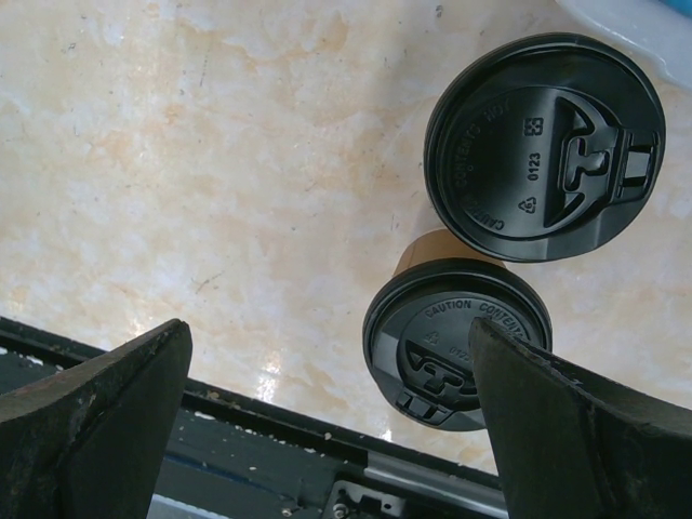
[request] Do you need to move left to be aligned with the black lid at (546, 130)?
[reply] No.
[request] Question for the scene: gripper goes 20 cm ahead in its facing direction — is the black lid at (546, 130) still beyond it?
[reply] No.
